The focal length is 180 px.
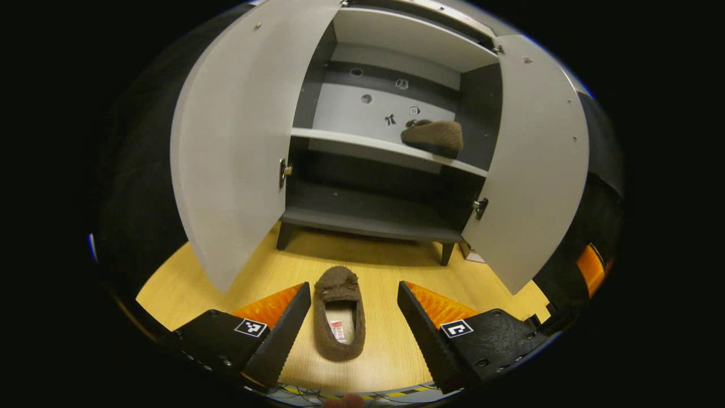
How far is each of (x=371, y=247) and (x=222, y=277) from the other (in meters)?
0.40

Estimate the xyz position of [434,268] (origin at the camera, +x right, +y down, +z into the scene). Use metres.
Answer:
(0.208, 0.201, 0.459)

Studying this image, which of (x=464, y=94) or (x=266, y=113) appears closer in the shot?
(x=266, y=113)

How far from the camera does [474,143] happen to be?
43.2 cm

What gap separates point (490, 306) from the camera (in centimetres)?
32.1

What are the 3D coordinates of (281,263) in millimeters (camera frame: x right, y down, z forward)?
(-186, 150, 373)

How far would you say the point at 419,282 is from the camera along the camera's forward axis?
397 millimetres

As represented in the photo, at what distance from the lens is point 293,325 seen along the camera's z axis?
0.09 meters

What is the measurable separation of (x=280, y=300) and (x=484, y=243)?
1.320 feet

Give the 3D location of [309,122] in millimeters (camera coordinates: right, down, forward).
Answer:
(-167, -305, 511)

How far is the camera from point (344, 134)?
317mm

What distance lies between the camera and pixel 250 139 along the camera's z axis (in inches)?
6.96

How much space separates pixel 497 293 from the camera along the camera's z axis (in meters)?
0.36

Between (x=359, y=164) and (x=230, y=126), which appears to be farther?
(x=359, y=164)

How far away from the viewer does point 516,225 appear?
0.830 feet

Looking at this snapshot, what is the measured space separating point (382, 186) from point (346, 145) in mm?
201

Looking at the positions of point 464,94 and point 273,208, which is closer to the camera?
point 273,208

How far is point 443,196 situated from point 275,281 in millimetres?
555

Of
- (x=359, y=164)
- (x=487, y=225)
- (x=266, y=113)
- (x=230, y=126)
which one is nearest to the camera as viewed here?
(x=230, y=126)

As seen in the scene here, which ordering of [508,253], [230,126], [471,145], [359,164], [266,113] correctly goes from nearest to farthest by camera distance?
[230,126] < [266,113] < [508,253] < [471,145] < [359,164]

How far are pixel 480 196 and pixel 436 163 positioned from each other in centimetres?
25.0

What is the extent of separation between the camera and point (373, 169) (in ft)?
1.96

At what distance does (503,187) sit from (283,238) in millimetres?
533
